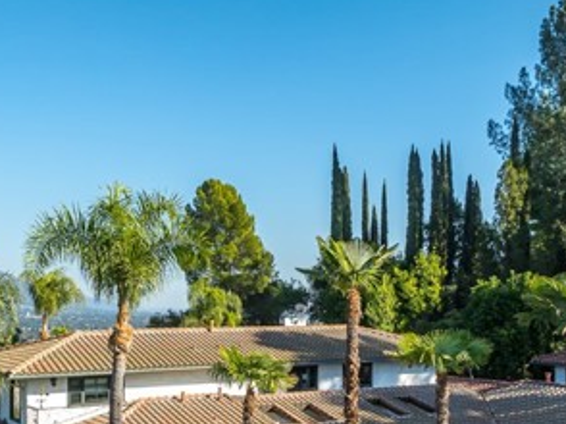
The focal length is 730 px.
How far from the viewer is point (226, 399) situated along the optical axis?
2982cm

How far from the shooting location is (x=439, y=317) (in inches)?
2321

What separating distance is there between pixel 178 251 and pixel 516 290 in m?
36.9

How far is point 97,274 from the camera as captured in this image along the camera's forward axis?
49.9ft

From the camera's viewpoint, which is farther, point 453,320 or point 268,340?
point 453,320

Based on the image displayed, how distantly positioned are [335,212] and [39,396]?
51.5 metres

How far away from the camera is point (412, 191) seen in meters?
73.3

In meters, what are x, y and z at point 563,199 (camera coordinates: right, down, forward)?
(17.65, -0.58, 48.43)

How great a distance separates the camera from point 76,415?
2765 cm

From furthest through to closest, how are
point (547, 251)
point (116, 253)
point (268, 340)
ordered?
point (547, 251)
point (268, 340)
point (116, 253)

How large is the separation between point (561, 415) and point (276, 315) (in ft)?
114

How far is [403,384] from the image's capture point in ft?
122

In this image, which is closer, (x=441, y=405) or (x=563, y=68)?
(x=441, y=405)

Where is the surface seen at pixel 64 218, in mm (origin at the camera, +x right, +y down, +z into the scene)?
(-4639, 148, 15181)

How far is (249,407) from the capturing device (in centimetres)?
1627

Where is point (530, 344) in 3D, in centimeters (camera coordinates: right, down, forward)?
(1556, 846, 4677)

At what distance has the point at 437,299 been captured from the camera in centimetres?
5854

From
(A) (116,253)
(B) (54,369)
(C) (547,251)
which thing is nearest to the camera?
(A) (116,253)

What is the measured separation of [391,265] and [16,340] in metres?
32.4

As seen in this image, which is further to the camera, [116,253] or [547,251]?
[547,251]

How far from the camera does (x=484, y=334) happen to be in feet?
156

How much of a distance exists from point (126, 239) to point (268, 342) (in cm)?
2171

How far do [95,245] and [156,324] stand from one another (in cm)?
4492
